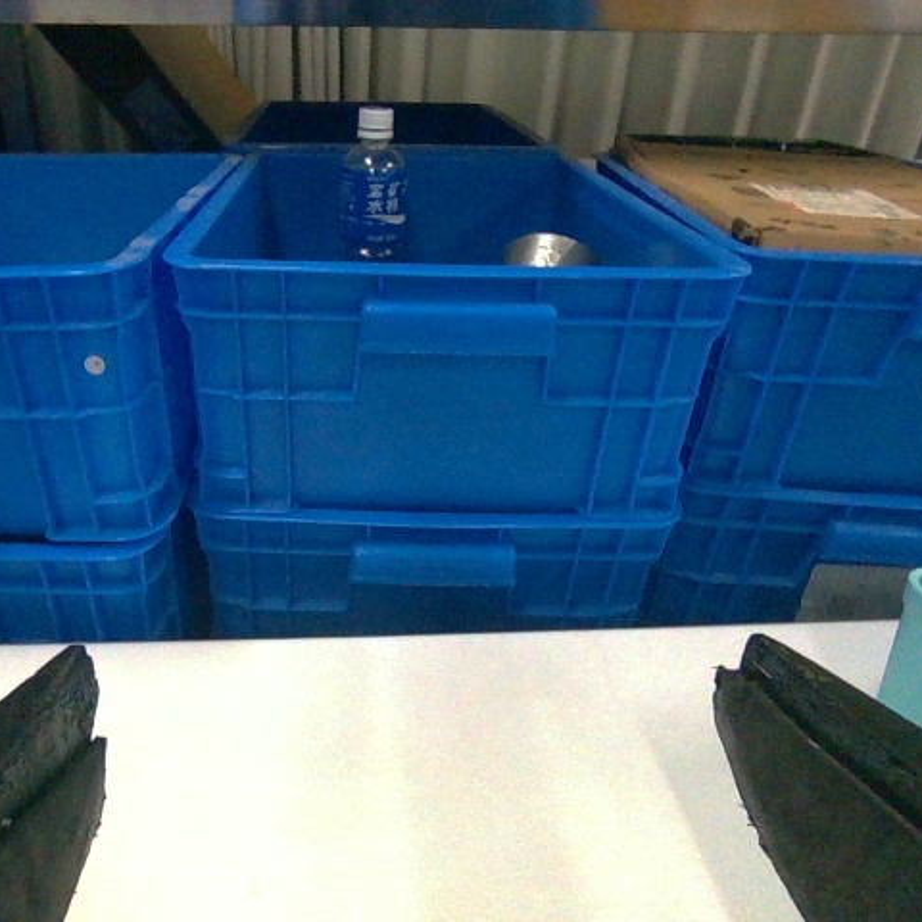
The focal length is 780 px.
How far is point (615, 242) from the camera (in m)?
0.589
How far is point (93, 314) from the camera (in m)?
0.385
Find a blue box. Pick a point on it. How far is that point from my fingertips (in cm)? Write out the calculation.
Where the fingertips would meet: pixel (416, 656), depth ≈ 10.0 cm
Blue box: pixel (454, 379), depth ≈ 43.5 cm
Forward = object depth − fingertip depth = 43.5 − 10.0 = 33.5 cm
Right of the fingertips ≈ 5.0 cm
Down from the fingertips ≈ -8.0 cm
Straight-line distance = √(forward² + right² + down²) = √(33.5² + 5.0² + (-8.0)²) = 34.8 cm
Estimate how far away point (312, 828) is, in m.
0.354
